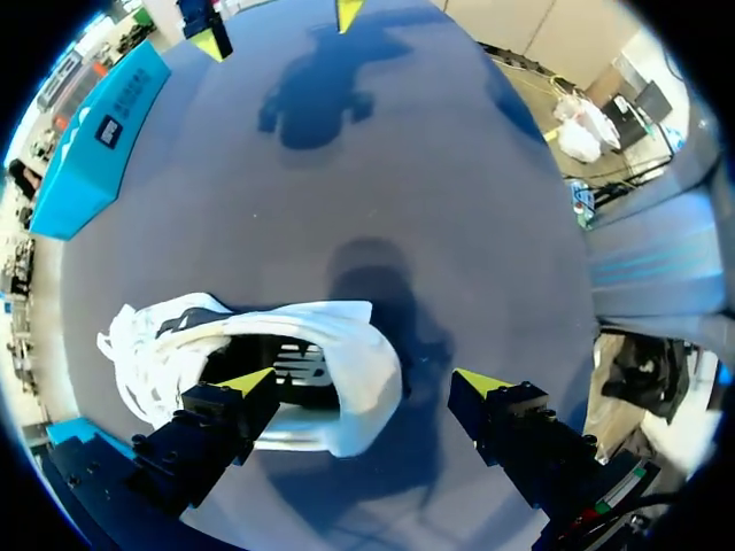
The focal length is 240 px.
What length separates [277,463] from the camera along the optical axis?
0.592 feet

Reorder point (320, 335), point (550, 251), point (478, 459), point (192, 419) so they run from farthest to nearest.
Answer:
1. point (550, 251)
2. point (478, 459)
3. point (320, 335)
4. point (192, 419)

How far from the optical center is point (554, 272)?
0.20 metres

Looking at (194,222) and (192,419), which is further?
(194,222)

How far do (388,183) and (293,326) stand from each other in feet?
0.52

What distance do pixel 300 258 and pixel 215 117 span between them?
248 mm

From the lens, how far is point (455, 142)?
0.21 metres

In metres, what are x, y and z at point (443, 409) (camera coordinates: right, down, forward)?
(0.070, 0.114, 0.187)

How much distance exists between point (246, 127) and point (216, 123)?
0.06m

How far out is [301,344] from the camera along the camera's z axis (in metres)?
0.15

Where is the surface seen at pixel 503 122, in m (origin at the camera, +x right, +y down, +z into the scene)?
(0.173, -0.199, 0.219)

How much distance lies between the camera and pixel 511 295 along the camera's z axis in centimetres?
19.8

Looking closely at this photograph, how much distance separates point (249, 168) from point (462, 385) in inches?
10.17

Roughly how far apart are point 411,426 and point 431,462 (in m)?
0.05

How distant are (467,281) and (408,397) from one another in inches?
4.44

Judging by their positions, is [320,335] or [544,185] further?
[544,185]

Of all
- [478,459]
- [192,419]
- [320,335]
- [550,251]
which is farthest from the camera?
[550,251]

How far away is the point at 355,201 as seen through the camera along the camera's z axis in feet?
0.68

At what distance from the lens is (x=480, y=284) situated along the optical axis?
0.652ft

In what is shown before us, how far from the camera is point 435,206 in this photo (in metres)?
0.21

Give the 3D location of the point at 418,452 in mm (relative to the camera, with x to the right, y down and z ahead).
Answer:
(50, 161, 182)

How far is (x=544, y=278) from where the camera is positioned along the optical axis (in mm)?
199

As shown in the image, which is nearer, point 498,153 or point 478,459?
point 478,459
